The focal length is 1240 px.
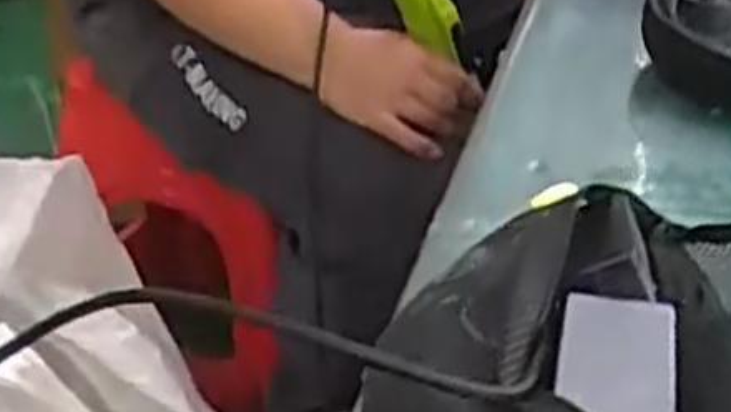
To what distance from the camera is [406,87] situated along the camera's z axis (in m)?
1.236

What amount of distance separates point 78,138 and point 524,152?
1.028 m

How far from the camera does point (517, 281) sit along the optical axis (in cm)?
55.7

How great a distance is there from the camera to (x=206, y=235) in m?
1.475

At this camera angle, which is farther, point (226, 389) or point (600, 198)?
point (226, 389)

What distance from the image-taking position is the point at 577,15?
1012 millimetres

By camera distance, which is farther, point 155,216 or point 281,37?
point 155,216

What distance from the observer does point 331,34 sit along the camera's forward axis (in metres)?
1.197

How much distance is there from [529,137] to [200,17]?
0.519 m

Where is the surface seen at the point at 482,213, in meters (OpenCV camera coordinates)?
(0.066, 0.004, 0.699)

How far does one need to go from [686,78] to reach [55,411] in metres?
0.518

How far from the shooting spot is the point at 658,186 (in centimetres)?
72.9

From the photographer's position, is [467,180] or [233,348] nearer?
[467,180]

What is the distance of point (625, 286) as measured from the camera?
531mm

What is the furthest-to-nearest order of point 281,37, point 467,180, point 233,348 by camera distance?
point 233,348 → point 281,37 → point 467,180

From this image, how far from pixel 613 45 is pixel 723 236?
0.328 m

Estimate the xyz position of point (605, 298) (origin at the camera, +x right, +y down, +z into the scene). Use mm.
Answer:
(103, 40, 523)

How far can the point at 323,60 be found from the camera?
4.065 feet

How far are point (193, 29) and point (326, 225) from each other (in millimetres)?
227

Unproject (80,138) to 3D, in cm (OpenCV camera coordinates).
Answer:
(-37.6, -8.9, 169.3)

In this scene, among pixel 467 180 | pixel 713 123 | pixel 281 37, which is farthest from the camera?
pixel 281 37

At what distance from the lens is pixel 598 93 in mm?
862

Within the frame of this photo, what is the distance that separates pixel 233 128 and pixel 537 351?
82.4cm
